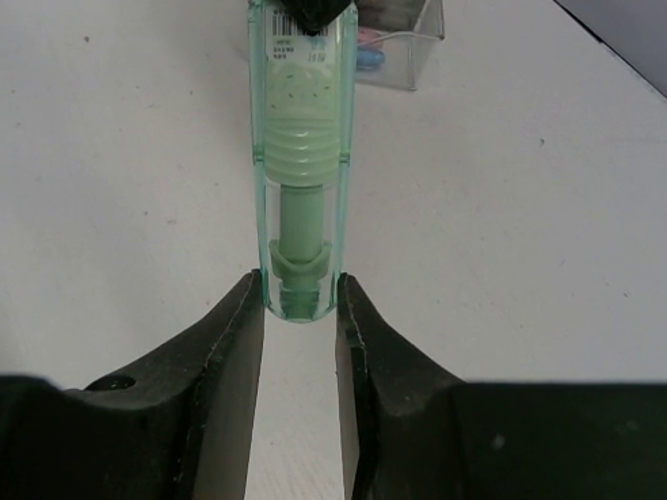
Not the pixel distance, the real one: how far is the surface at (x=193, y=197) from the surface at (x=380, y=354)? -> My estimate is 12.4 in.
Camera-to-surface at (x=380, y=354) range? -> 3.6 in, roughly.
Is it the surface at (x=225, y=451) or the surface at (x=3, y=45) that's farther from the camera? -> It would be the surface at (x=3, y=45).
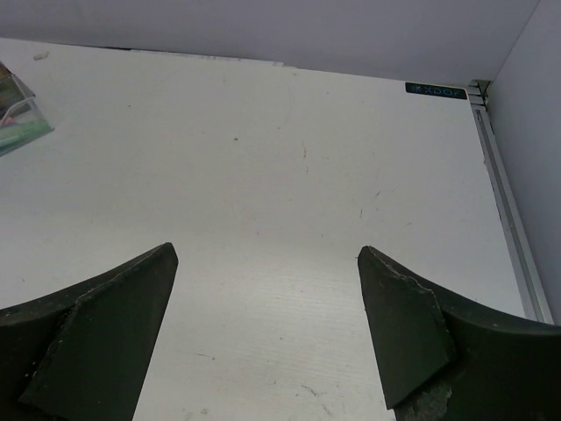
Not the pixel distance, the real one: how far is the surface at (x=500, y=316) from the surface at (x=60, y=185)? -> My estimate is 21.7 in.
Camera-to-surface at (x=89, y=60) range? -> 26.5 in, roughly.
Is it the surface at (x=22, y=40) or the surface at (x=500, y=316) that's farther from the camera? -> It would be the surface at (x=22, y=40).
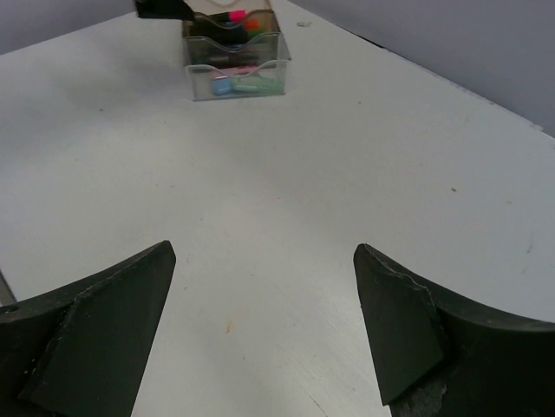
Not the pixel distance, the real one: how far is the surface at (x=129, y=31) from the surface at (x=16, y=59)? -> My estimate is 7.9 in.
Camera-to-surface at (x=202, y=23) range? -> 23.6 in, roughly.
Is it the surface at (x=129, y=31) or the surface at (x=208, y=272) that's farther from the camera? -> It would be the surface at (x=129, y=31).
